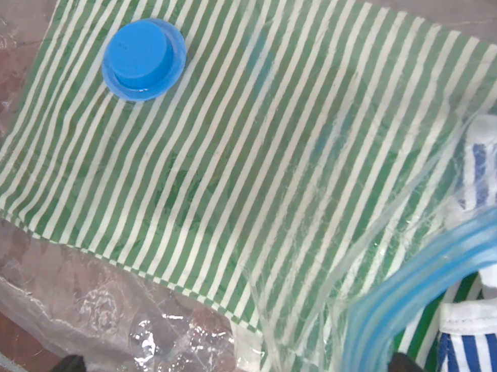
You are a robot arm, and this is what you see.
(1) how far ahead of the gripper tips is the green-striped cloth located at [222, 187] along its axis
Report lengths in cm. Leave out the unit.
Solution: 11.5
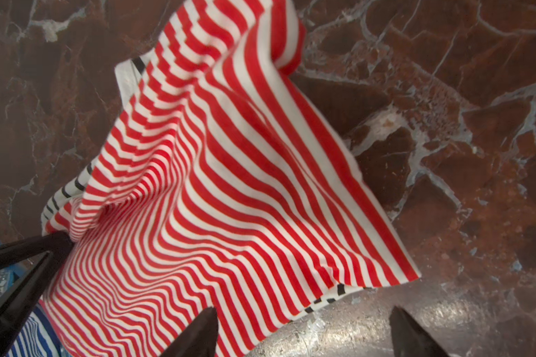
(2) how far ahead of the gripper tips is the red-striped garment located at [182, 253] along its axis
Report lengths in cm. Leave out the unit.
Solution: 6.8
